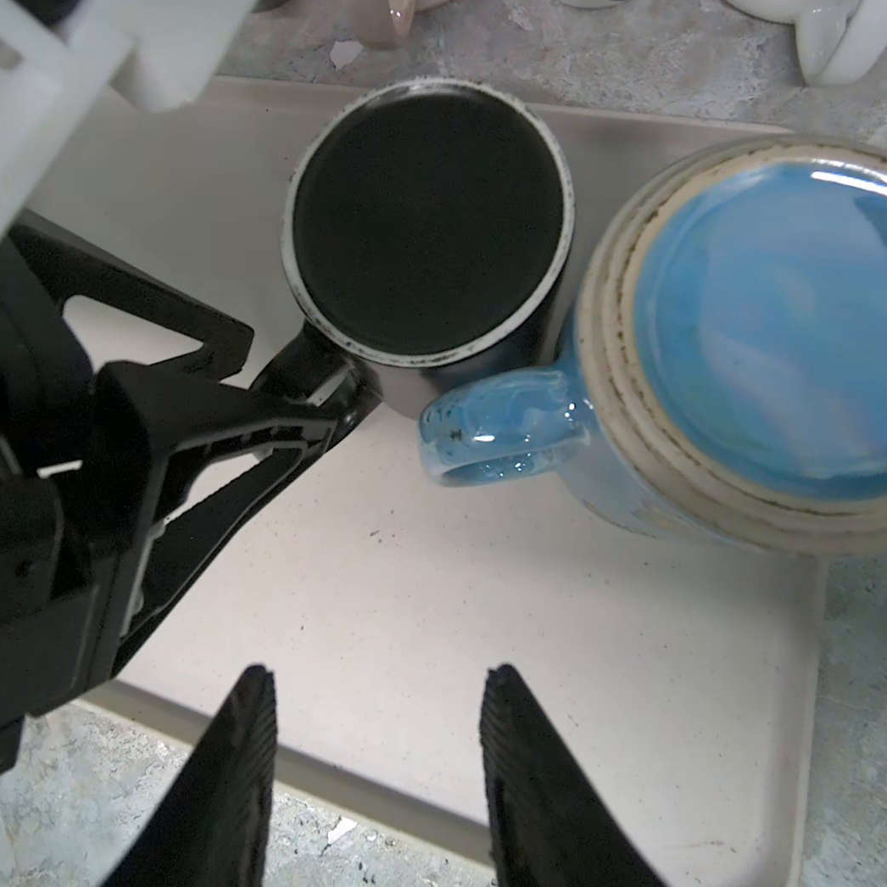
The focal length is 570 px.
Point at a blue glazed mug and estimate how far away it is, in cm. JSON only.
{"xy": [791, 387], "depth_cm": 11.3}
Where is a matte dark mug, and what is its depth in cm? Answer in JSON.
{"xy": [430, 199], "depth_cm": 16.0}
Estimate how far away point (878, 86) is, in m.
0.239
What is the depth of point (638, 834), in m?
0.196
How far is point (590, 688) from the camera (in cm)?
20.8
